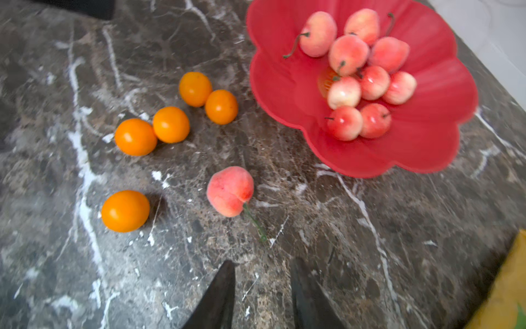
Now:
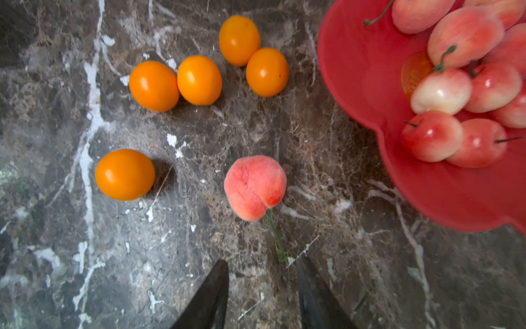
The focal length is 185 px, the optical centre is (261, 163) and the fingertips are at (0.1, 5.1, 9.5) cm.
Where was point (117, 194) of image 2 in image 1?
[122, 227]
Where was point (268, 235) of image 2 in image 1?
[251, 227]
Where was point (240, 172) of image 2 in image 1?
[217, 182]
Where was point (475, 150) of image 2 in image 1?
[374, 125]
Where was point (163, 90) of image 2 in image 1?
[143, 138]
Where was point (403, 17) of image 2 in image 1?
[308, 48]
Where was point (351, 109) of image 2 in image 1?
[281, 119]
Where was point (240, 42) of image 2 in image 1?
[196, 90]
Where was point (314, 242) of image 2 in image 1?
[286, 221]
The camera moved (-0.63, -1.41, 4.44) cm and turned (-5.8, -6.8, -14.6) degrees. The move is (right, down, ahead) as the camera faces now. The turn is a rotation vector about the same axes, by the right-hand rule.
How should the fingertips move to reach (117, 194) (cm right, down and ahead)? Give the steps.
Same point in image 1: (122, 227)
Lens distortion: small
Without the rotation = (122, 227) rotated by (5.8, 6.8, 14.6) degrees = (148, 172)
Shift in x = 148 - 117 = 31 px
Pixels from centre = 148 - 261 = -113 px
Depth = (focal length × move right - pixels from centre × move ahead) / shift = (185 × (-0.63) - (-113) × 4.44) / 31 = (-116.55 - (-501.72)) / 31 = 385.17 / 31 = 12.4 cm
Right of the camera ≈ -9.8 cm
Down from the camera ≈ 1.9 cm
Offset = (right, down, depth) - fingertips = (-9.8, 1.9, 12.4) - (0.1, 5.1, 9.5) = (-9.9, -3.2, 2.9) cm
Between the fingers? no
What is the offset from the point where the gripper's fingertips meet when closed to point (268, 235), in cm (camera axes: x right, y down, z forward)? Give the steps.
Same point in image 1: (251, 227)
Lens distortion: small
Without the rotation = (251, 227) rotated by (5.8, 6.8, 14.6) degrees = (260, 205)
Shift in y = 205 - 235 = -30 px
Pixels from centre = 205 - 163 = 42 px
Depth = (focal length × move down - pixels from centre × move ahead) / shift = (185 × (-1.41) - 42 × 4.44) / (-30) = (-260.85 - 186.48) / (-30) = -447.33 / (-30) = 14.9 cm
Right of the camera ≈ 0.5 cm
Down from the camera ≈ 5.4 cm
Offset = (right, down, depth) - fingertips = (0.5, 5.4, 14.9) - (0.1, 5.1, 9.5) = (0.4, 0.3, 5.4) cm
Between the fingers? no
